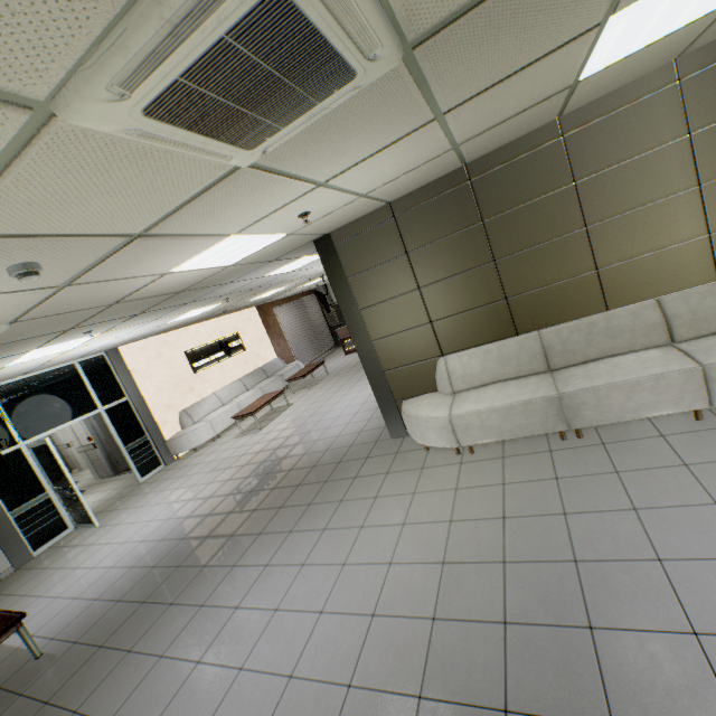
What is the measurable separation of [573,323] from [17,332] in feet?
20.3

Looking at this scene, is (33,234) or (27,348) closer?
(33,234)

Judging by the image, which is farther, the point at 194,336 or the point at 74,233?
the point at 194,336

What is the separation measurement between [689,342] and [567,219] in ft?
5.95

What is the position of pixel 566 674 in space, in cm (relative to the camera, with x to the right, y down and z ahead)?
(117, 177, 200)

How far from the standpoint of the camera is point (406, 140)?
2697 millimetres

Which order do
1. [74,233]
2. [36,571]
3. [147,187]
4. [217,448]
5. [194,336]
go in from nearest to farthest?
[147,187] < [74,233] < [36,571] < [217,448] < [194,336]

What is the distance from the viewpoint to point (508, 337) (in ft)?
15.4

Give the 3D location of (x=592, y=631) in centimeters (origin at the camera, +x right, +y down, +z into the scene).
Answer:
(141, 164, 215)

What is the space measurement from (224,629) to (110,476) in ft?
31.3

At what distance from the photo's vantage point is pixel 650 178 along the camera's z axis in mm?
3713

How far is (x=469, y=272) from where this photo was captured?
461 centimetres

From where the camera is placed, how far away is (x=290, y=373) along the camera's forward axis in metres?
13.6

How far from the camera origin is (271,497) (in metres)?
5.42

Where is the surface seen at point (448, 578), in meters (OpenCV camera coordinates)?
(0.73, 1.78, 2.88)

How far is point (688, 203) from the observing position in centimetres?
367

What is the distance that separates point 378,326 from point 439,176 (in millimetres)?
2083

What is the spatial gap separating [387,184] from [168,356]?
8.91m

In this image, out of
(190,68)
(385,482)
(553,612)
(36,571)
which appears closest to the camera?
(190,68)

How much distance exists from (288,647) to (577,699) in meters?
2.02

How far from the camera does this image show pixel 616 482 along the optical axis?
125 inches

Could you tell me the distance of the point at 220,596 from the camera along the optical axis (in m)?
3.71
